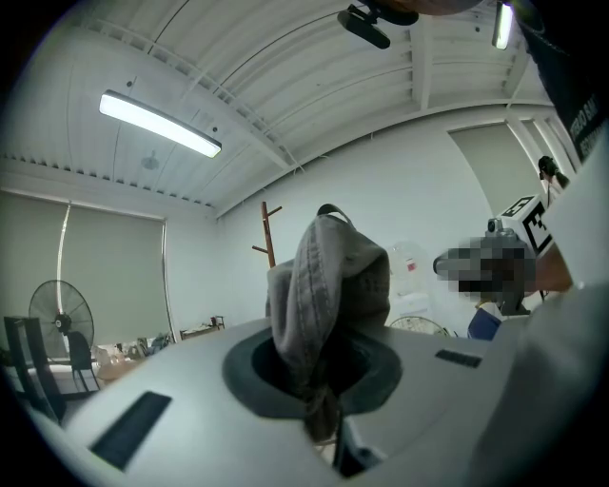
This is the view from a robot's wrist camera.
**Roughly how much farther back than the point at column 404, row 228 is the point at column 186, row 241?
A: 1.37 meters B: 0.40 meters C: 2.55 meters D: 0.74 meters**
D

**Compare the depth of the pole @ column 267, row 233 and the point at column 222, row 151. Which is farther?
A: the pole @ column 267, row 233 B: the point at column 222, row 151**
B

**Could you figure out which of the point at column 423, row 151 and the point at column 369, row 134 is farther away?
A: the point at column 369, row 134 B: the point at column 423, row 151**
A

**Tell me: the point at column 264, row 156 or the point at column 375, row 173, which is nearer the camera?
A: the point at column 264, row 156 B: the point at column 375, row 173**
B

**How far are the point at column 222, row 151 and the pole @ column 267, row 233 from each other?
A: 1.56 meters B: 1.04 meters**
A

